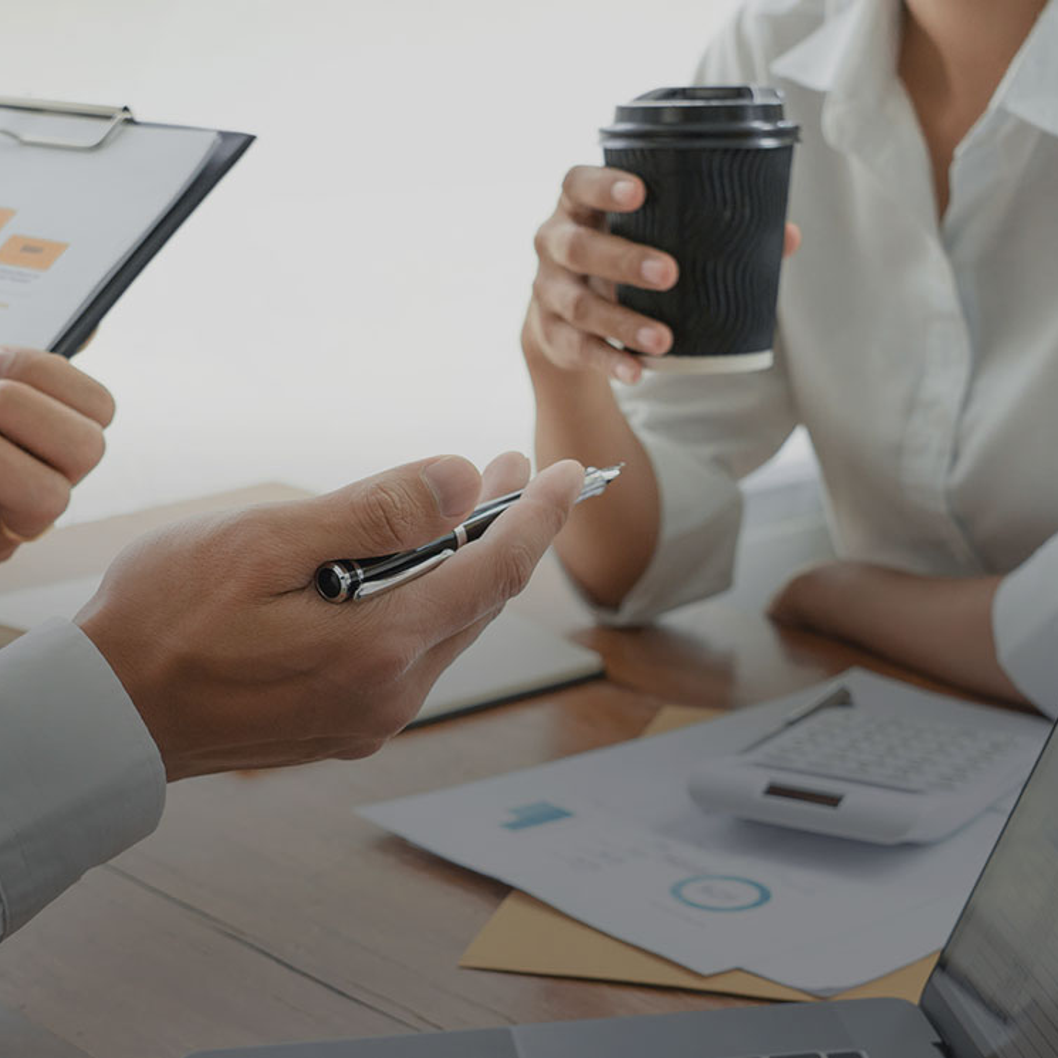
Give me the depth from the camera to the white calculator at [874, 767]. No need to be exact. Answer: Seen from the camera, the white calculator at [874, 767] lies at a depth of 0.86 m.
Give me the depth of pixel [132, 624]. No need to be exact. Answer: Seen from the camera, pixel [132, 624] lies at a depth of 0.67 m.
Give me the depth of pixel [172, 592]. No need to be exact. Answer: Seen from the camera, pixel [172, 592] lies at a depth of 0.67 m.
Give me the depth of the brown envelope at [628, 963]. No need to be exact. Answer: Seen from the camera, the brown envelope at [628, 963] lies at a depth of 0.73 m.
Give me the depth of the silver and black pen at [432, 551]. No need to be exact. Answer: Seen from the camera, the silver and black pen at [432, 551] lies at a depth of 0.70 m.
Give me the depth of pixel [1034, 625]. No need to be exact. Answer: Seen from the camera, pixel [1034, 625] lies at a depth of 1.00 m.
